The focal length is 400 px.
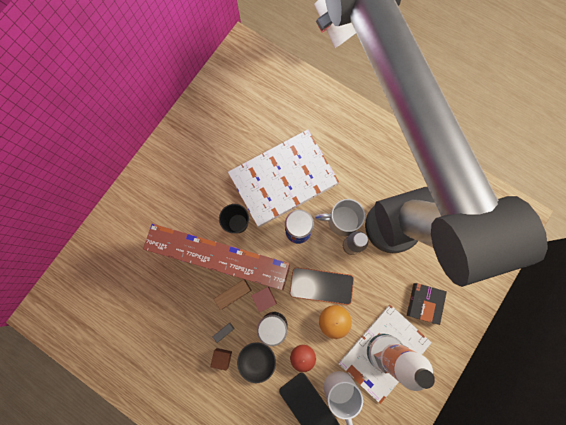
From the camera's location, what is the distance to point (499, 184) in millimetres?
1033

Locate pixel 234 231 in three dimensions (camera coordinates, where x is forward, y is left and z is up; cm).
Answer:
(101.8, 12.4, -4.8)

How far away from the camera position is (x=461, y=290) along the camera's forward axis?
3.230 feet

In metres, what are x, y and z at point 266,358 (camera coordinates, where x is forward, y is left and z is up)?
(0.959, 0.040, -0.352)

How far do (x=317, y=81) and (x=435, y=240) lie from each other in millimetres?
643

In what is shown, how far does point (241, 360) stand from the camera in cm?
95.1

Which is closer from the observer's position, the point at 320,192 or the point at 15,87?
the point at 15,87

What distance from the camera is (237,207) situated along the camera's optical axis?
0.974 metres

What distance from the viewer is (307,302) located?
98.6cm

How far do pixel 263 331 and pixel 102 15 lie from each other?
2.240 feet

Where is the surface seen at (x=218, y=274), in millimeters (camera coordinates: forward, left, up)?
(1002, 161, -156)

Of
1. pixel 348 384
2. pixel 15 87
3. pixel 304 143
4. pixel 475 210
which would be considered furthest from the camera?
pixel 304 143

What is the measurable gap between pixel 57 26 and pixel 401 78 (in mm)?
558

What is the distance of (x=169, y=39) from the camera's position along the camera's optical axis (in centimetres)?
90.9

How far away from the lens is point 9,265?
0.875 m

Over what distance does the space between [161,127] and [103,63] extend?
1.023ft

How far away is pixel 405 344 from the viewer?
953mm

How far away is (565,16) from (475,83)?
59.2 centimetres

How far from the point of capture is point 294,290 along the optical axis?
0.984 metres

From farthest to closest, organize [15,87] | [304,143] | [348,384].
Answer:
[304,143], [348,384], [15,87]

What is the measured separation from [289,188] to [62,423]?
4.805 ft

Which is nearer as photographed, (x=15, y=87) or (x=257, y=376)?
(x=15, y=87)
